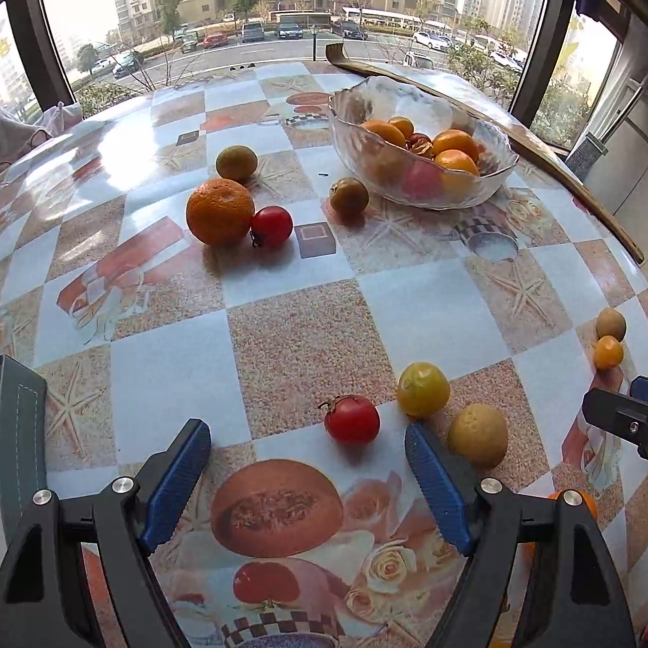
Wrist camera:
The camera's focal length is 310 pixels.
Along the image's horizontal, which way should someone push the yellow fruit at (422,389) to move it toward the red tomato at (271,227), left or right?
left
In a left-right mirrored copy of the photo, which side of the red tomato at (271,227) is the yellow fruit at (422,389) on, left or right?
left
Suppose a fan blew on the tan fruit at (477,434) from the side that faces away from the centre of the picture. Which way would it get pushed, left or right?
left
